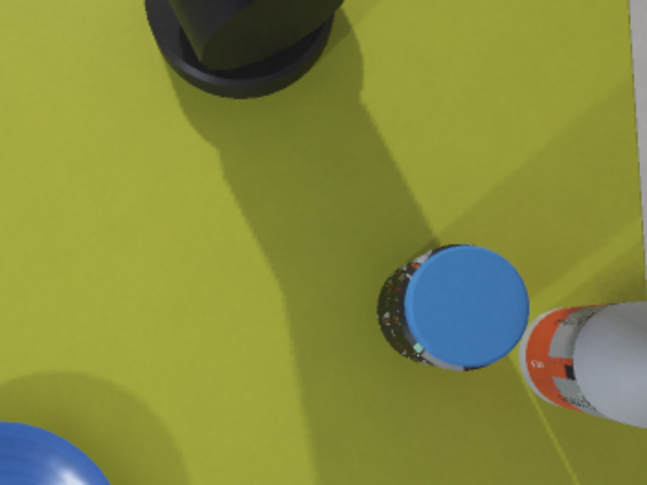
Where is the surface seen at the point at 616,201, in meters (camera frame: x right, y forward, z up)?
(0.203, 0.575, 0.029)

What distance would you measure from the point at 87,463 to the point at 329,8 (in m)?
0.327

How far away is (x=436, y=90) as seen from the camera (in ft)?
1.891

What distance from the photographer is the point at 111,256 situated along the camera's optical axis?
1.804 feet

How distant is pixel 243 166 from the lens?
1.845 ft

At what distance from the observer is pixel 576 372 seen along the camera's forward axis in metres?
0.457

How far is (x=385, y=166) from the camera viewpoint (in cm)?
56.8

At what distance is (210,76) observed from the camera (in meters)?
0.533

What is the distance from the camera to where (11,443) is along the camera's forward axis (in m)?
0.517

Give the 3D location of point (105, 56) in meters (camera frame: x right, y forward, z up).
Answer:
(-0.156, 0.565, 0.134)

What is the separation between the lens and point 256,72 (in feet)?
1.753

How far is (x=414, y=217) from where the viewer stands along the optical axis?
0.566 metres

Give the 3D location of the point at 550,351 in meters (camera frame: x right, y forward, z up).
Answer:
(0.136, 0.498, -0.065)
